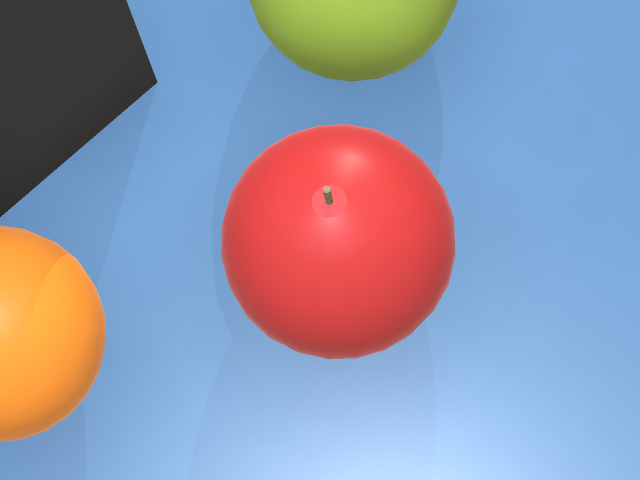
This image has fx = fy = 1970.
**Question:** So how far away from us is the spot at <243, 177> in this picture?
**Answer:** about 26.4 in

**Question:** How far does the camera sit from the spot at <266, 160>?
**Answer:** about 26.1 in

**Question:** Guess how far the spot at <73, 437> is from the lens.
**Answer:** about 27.6 in

